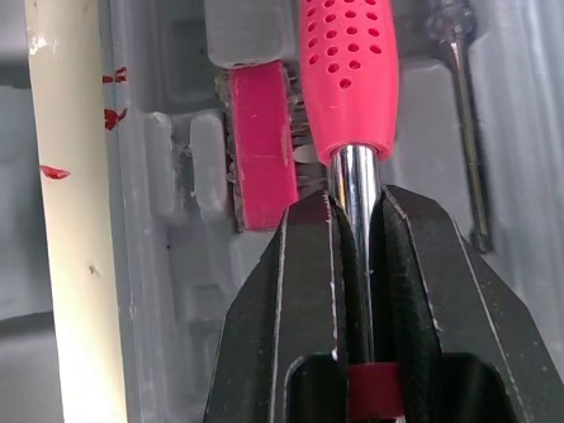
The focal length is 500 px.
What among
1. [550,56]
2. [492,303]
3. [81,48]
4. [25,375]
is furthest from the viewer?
[25,375]

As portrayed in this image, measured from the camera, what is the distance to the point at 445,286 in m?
0.063

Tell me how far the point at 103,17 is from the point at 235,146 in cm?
5.4

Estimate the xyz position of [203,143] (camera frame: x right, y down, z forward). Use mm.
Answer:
(-22, -19, 138)

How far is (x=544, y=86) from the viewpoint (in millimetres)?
121

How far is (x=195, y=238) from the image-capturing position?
5.61 inches

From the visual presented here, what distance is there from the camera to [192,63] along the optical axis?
14.2 centimetres

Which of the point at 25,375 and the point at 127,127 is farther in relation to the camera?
the point at 25,375

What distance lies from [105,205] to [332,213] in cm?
10.0

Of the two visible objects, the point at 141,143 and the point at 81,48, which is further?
the point at 81,48

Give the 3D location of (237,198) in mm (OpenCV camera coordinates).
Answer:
(-12, -4, 137)

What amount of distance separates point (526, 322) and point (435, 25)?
95 mm

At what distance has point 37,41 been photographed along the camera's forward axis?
0.166 metres

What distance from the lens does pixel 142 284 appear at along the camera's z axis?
14.0 cm

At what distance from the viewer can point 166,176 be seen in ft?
0.459

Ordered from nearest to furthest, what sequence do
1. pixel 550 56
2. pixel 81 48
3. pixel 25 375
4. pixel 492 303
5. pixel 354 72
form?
pixel 492 303, pixel 354 72, pixel 550 56, pixel 81 48, pixel 25 375

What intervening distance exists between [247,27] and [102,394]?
12.1 centimetres

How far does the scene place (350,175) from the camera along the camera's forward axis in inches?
3.51

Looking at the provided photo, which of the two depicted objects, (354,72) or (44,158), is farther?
(44,158)

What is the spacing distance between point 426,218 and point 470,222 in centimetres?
5.9

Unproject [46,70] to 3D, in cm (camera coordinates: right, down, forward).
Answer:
(-7.9, -4.7, 16.5)

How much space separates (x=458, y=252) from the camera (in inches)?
2.71

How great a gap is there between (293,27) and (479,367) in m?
0.104
